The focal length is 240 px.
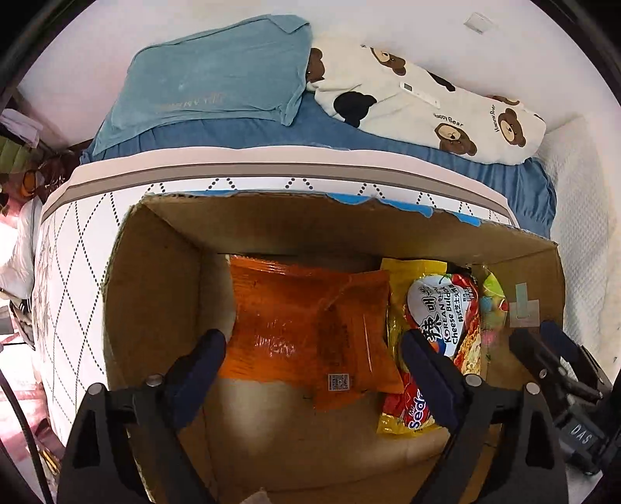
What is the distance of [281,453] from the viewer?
163mm

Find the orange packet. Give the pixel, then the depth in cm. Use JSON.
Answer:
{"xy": [306, 330], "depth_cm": 16.8}

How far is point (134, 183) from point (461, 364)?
35.8 centimetres

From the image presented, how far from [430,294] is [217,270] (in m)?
0.18

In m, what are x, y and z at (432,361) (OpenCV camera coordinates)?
(0.052, 0.042, 0.079)

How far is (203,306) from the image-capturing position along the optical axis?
184mm

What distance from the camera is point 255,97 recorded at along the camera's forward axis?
0.59 metres

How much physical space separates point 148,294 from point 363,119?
28.67 inches

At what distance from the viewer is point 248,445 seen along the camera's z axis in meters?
0.16

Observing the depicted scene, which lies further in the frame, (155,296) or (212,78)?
(212,78)

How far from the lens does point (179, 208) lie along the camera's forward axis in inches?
4.04

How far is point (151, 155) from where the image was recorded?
0.21m

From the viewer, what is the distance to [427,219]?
0.11 metres

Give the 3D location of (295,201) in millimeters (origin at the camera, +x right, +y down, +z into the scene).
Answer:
(-3, -24, 103)

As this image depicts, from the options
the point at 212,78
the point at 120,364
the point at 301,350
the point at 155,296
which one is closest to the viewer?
the point at 120,364

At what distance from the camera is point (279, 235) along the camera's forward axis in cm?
14.8

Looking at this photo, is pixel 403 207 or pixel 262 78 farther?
pixel 262 78

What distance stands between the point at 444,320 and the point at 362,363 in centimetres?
8.2
